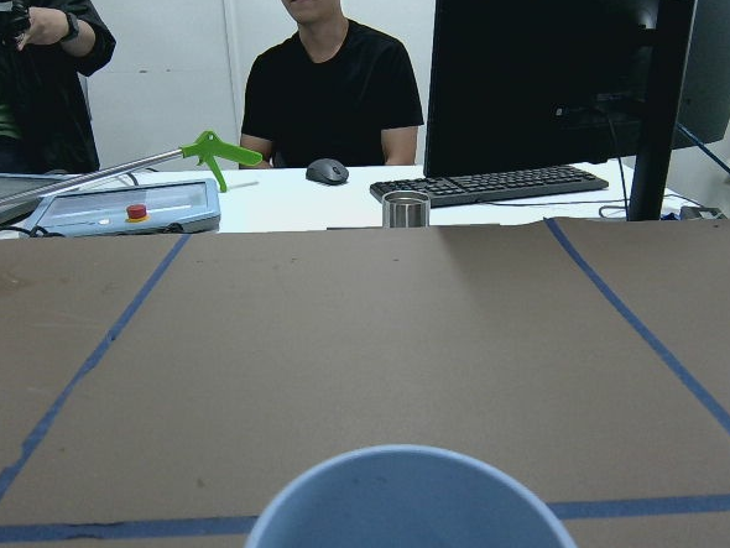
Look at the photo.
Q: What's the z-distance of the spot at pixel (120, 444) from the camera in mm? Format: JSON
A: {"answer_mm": 325}
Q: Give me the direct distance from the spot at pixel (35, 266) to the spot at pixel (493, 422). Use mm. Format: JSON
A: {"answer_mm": 465}
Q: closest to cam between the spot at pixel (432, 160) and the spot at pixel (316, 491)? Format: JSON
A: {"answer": "spot at pixel (316, 491)"}
